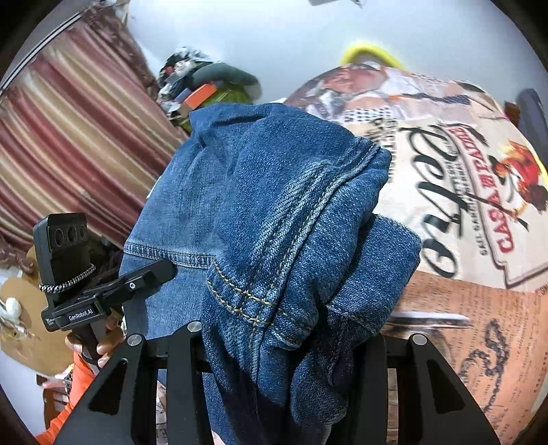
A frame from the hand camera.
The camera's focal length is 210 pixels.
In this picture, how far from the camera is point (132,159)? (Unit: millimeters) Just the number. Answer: 1322
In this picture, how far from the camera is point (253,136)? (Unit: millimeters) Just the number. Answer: 103
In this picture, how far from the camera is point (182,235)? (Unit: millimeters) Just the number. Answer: 158
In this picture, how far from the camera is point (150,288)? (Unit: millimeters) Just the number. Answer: 151
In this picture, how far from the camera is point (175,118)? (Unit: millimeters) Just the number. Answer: 1365
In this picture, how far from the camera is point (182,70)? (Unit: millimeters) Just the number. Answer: 1118
